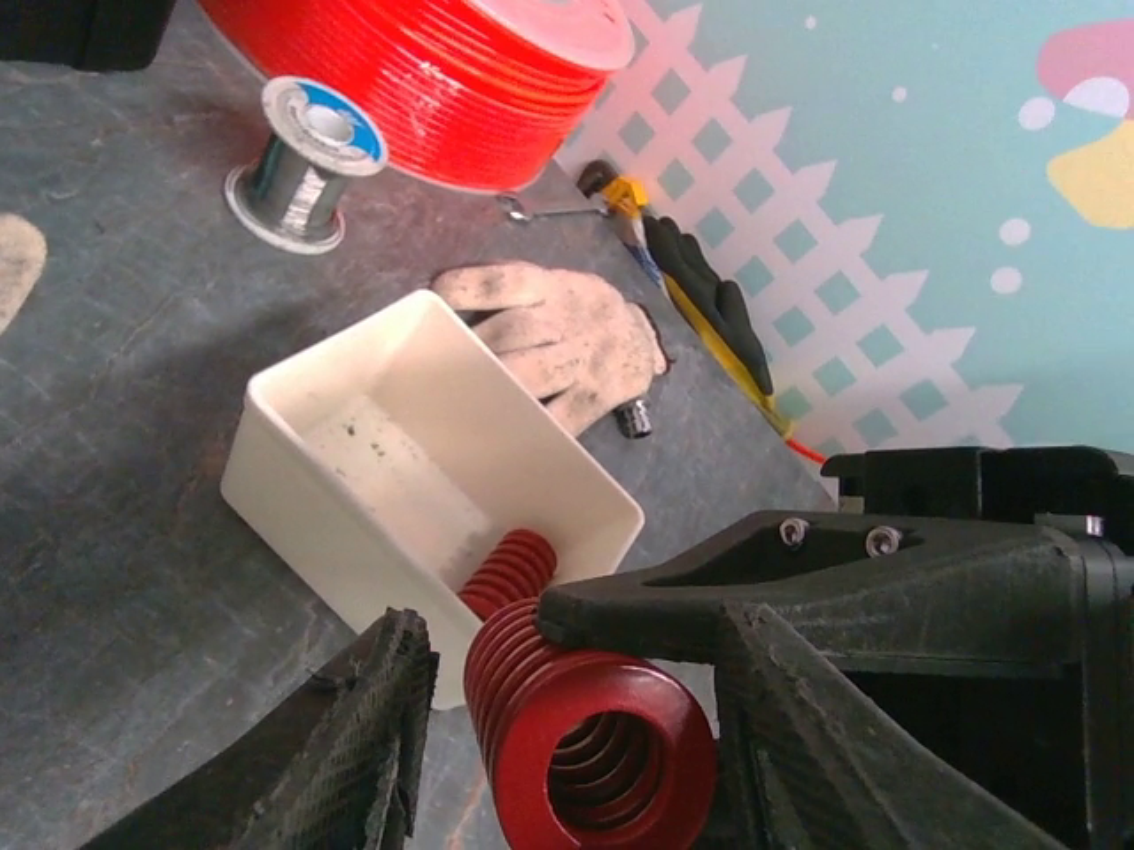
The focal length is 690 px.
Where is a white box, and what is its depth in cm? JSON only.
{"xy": [392, 450], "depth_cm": 33.8}
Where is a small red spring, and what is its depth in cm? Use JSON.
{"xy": [596, 742], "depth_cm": 10.2}
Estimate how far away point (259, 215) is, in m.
0.362
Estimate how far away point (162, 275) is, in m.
0.318
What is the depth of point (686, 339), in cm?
60.5
